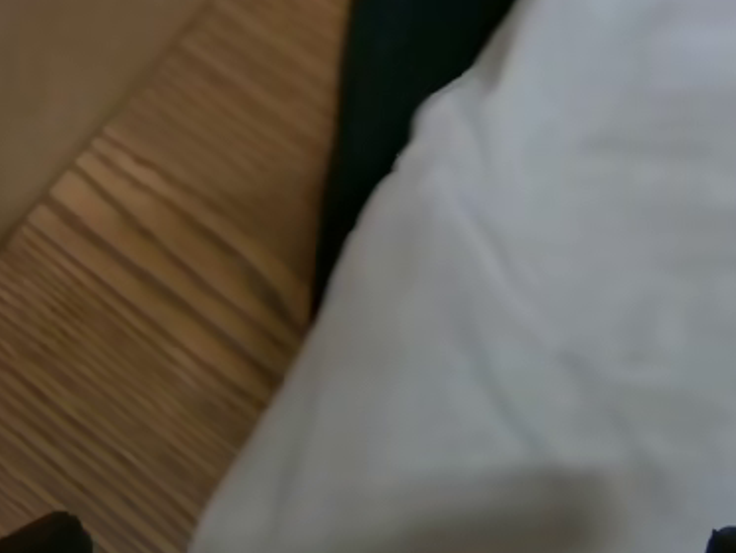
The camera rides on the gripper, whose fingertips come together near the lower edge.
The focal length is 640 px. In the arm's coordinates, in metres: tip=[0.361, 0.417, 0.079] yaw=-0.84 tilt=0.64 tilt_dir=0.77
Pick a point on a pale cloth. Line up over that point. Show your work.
Pale cloth: at (658, 263)
Going straight down, the gripper lands at: (402, 508)
Gap right in the picture ≈ 0.065 m
Gap up in the picture ≈ 0.062 m
Picture right, in the arm's axes = (cos(yaw), sin(yaw)) = (cos(-0.84), sin(-0.84)) = (0.667, -0.745)
Picture up, in the arm's axes = (-sin(yaw), cos(yaw)) = (0.745, 0.667)
Move = gap right * picture right + gap up * picture up = 0.065 * (0.667, -0.745) + 0.062 * (0.745, 0.667) = (0.090, -0.007) m
Target = tip + move = (0.361, 0.417) + (0.090, -0.007) = (0.451, 0.410) m
Distance to move = sqrt(0.090^2 + (-0.007)^2) = 0.090 m
Lined up to begin with (within 0.02 m)? 0.090 >= 0.02, so no
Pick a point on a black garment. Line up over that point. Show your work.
Black garment: at (419, 46)
Going straight down, the gripper lands at: (402, 508)
Gap right in the picture ≈ 0.003 m
Gap up in the picture ≈ 0.135 m
Picture right, in the arm's axes = (cos(yaw), sin(yaw)) = (cos(-0.84), sin(-0.84)) = (0.667, -0.745)
Picture up, in the arm's axes = (-sin(yaw), cos(yaw)) = (0.745, 0.667)
Move = gap right * picture right + gap up * picture up = 0.003 * (0.667, -0.745) + 0.135 * (0.745, 0.667) = (0.103, 0.088) m
Target = tip + move = (0.361, 0.417) + (0.103, 0.088) = (0.464, 0.505) m
Distance to move = sqrt(0.103^2 + 0.088^2) = 0.135 m
Lined up to begin with (within 0.02 m)? 0.135 >= 0.02, so no
